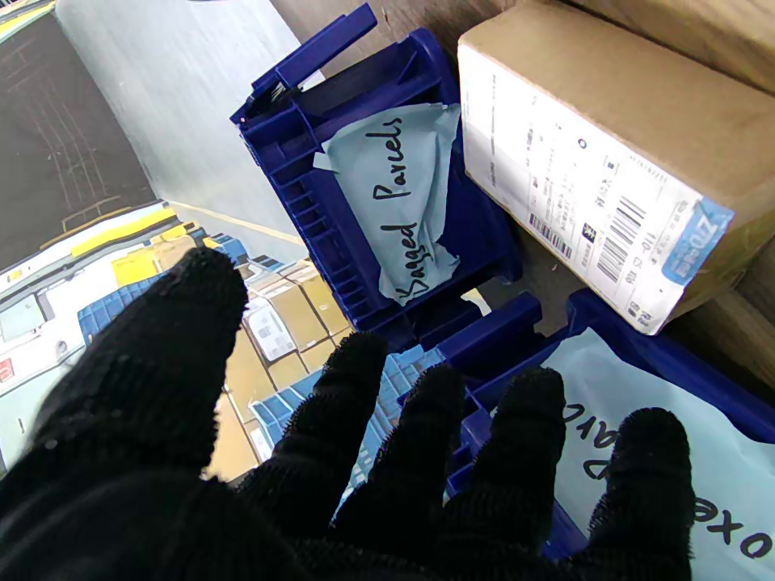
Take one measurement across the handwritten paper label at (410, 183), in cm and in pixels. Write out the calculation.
Real span ≈ 11.9 cm
Edges: (375, 114), (454, 267)
Span in pixels = √((454 − 375)² + (267 − 114)²) = 172 px
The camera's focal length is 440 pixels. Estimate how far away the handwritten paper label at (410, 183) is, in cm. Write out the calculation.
Depth = focal length × real span ÷ span in pixels = 440 × 11.9 ÷ 172 = 30.4 cm
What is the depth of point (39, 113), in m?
0.748
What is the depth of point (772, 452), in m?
0.172
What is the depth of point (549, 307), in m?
0.353
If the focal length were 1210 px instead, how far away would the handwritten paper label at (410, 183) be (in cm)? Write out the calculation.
Depth = focal length × real span ÷ span in pixels = 1210 × 11.9 ÷ 172 = 83.7 cm
